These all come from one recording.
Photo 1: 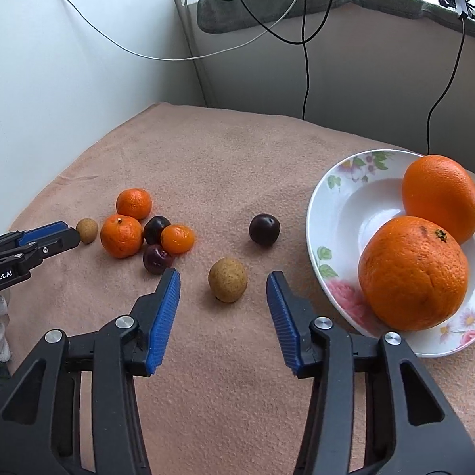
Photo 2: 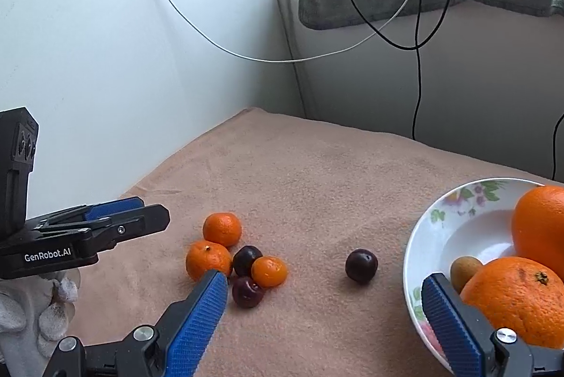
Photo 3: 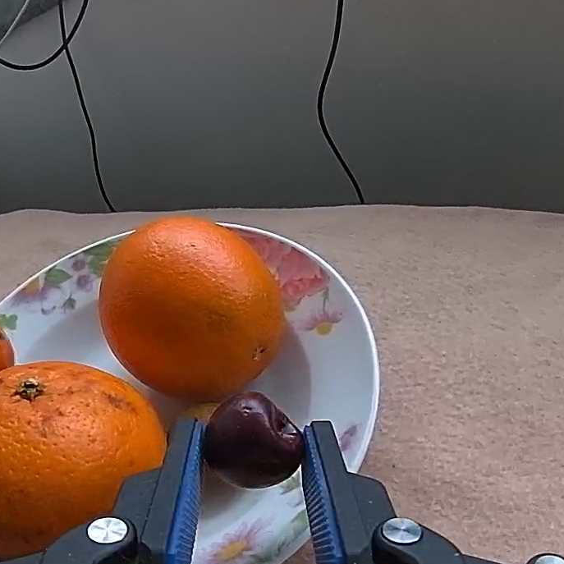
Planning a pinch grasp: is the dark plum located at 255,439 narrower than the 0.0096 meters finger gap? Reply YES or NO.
NO
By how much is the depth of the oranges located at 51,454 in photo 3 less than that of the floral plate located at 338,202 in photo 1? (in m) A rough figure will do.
0.06 meters
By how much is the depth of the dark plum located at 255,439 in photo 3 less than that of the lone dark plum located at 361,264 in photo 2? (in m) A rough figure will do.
0.09 meters
